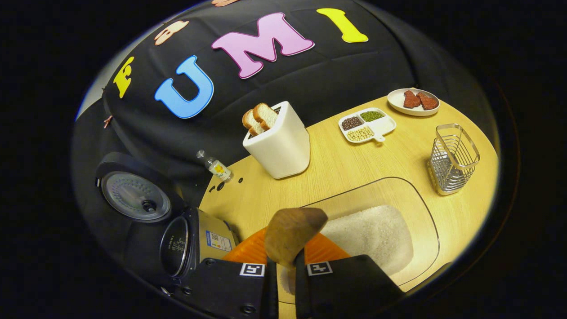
Operator: Of the rice at (x=372, y=230) and the wooden spoon at (x=290, y=235), which lies nearer to the camera?
(A) the rice
(B) the wooden spoon
Robot: (B) the wooden spoon
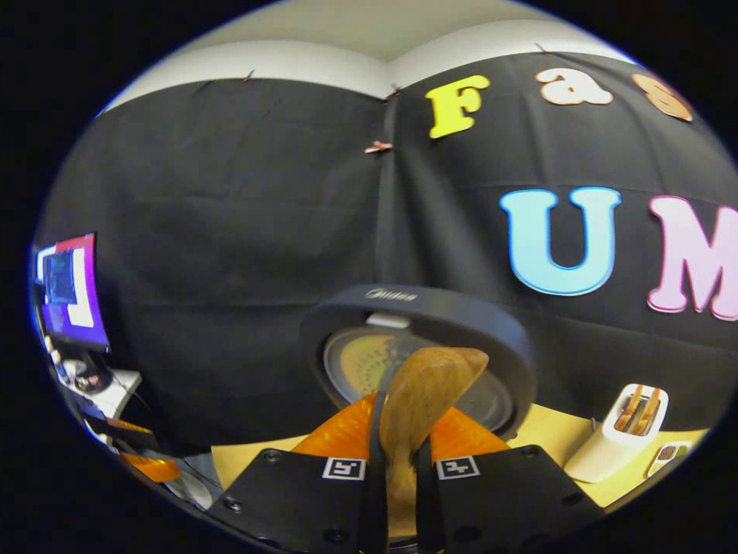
Operator: Of the wooden spoon at (x=420, y=400) and the spot at pixel (x=188, y=336), which lies nearer to the camera?
(A) the wooden spoon at (x=420, y=400)
(B) the spot at pixel (x=188, y=336)
Robot: (A) the wooden spoon at (x=420, y=400)
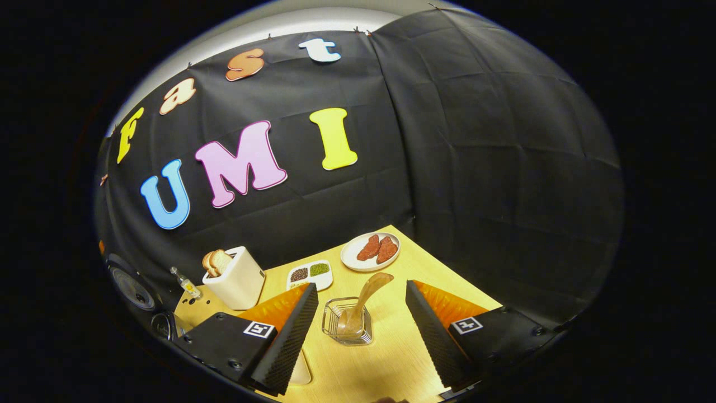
Operator: Of the spot at pixel (x=441, y=224) and the spot at pixel (x=462, y=139), which lies nearer to the camera?
(A) the spot at pixel (x=441, y=224)
(B) the spot at pixel (x=462, y=139)
Robot: (B) the spot at pixel (x=462, y=139)
